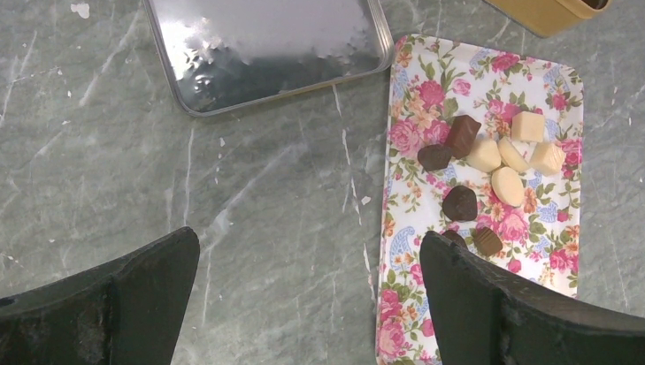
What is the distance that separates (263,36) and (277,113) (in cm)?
6.3

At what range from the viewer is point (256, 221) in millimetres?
305

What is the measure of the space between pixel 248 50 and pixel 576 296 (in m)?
0.384

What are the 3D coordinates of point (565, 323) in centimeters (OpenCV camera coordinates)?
(4.0, 2.3, 6.2)

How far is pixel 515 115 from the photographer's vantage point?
0.367m

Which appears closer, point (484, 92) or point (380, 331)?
point (380, 331)

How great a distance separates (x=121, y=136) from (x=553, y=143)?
0.382m

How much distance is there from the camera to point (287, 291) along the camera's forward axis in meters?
0.309

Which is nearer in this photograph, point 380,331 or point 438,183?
point 380,331

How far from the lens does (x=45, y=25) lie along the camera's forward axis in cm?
27.0

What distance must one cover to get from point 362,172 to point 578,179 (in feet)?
0.740

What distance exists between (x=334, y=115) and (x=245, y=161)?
8.5 cm

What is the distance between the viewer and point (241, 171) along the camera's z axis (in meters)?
0.303

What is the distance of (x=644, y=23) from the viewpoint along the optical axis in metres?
0.435

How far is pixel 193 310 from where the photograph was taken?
0.289m

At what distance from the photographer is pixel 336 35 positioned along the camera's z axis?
0.327 meters

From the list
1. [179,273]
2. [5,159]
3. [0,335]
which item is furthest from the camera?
[5,159]

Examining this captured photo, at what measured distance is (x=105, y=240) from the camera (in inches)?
10.80

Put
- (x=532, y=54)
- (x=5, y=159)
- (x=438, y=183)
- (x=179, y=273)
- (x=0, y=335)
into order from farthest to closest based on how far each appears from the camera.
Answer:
(x=532, y=54) → (x=438, y=183) → (x=5, y=159) → (x=179, y=273) → (x=0, y=335)

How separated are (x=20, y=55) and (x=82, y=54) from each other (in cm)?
3.8

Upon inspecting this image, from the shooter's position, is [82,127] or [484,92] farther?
[484,92]

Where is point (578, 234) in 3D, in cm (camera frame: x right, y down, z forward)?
(25.5, 5.2, 37.7)

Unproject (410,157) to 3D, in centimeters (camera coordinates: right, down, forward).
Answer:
(7.9, -2.2, 34.2)
